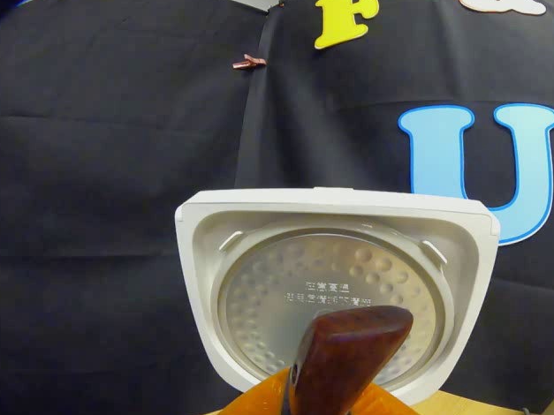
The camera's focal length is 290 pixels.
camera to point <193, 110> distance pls 82.7 centimetres
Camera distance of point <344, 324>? 7.3 centimetres
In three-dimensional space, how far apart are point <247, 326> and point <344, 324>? 15.8 centimetres
